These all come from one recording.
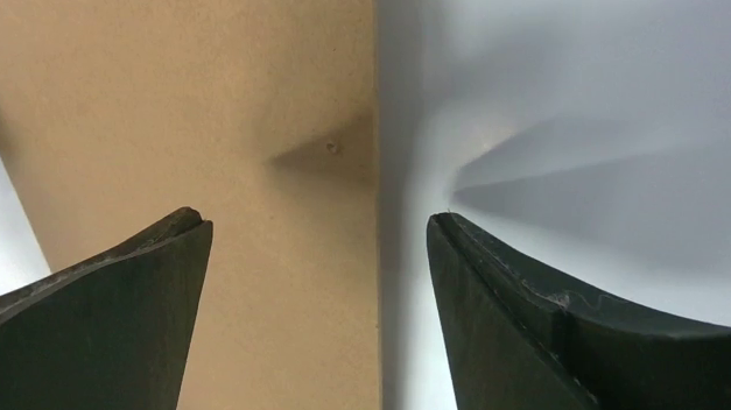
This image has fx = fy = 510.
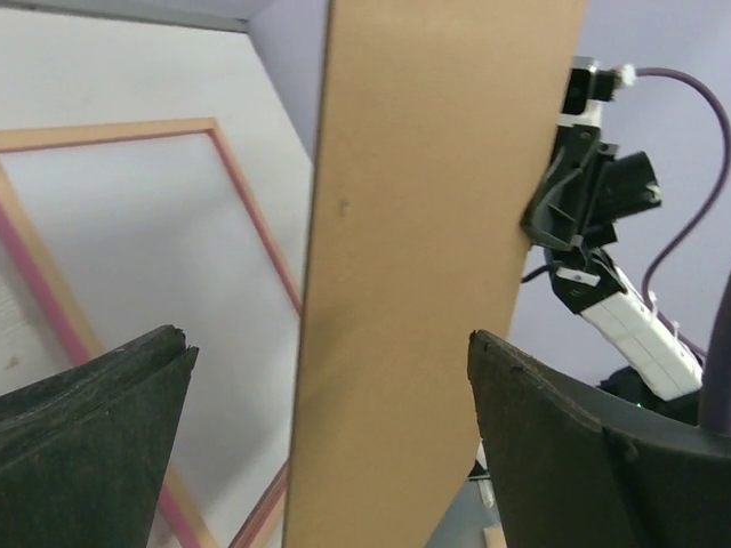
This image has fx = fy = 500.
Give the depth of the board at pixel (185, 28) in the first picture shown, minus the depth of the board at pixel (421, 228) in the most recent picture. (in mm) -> -33 mm
